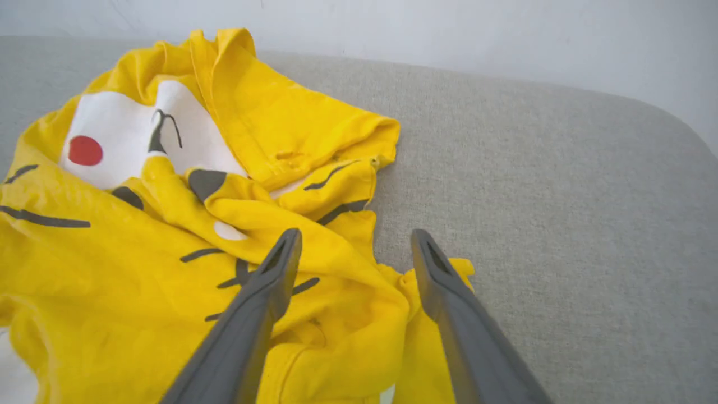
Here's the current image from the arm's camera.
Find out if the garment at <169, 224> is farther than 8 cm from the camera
yes
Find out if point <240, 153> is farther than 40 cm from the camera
no
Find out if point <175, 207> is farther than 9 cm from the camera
yes
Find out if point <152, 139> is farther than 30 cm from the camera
no
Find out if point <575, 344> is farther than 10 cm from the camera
yes
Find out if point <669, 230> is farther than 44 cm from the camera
no
